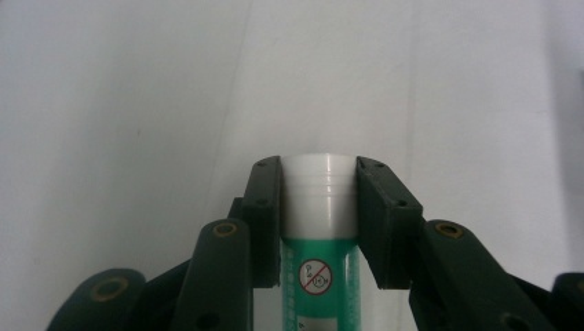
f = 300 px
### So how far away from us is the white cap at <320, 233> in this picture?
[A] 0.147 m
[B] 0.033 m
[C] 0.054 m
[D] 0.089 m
D

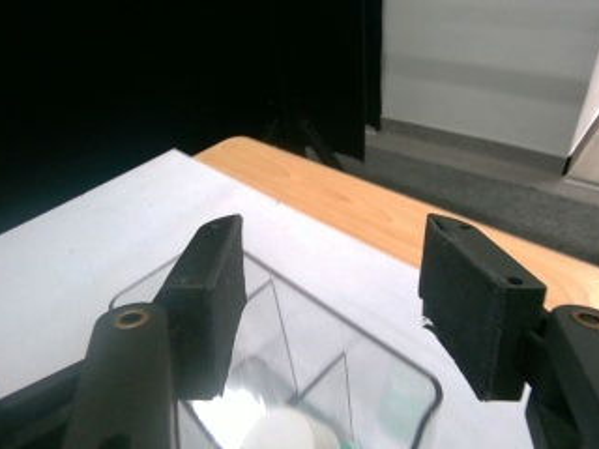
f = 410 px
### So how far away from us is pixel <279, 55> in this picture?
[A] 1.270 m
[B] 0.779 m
A

